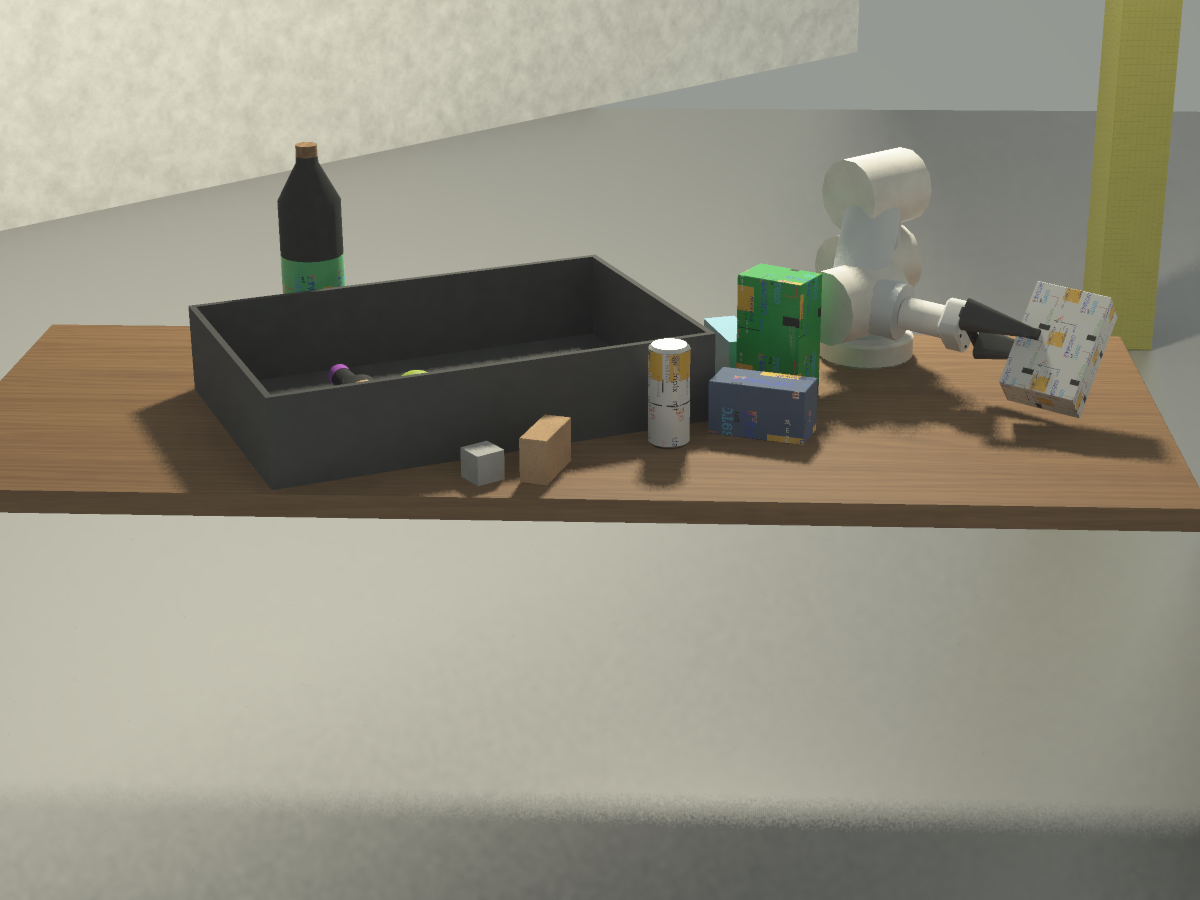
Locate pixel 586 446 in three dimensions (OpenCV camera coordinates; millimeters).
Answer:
(-17, -4, 2810)

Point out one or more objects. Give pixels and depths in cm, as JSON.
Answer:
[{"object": "block", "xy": [482, 463], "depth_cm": 268.1}]

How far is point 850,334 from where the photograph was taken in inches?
115.71

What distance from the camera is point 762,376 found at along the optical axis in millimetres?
2840

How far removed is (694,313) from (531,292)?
2.189m

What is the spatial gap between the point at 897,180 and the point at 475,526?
54.82 inches

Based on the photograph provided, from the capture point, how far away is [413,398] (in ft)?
8.902

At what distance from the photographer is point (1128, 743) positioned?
131.28 inches

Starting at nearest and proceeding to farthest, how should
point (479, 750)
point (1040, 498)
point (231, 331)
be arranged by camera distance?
point (1040, 498), point (231, 331), point (479, 750)

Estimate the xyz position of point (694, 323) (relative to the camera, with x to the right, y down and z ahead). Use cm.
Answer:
(12.5, -16.7, 289.3)

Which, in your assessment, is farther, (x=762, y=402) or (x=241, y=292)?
(x=241, y=292)

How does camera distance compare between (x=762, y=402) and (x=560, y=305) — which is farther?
(x=560, y=305)

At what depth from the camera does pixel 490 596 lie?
12.584 feet

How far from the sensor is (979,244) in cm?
587.4

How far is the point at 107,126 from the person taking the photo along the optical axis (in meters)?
6.202

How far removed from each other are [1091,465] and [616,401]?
60.4 cm

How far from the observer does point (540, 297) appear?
317.5cm

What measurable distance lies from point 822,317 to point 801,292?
0.097 meters
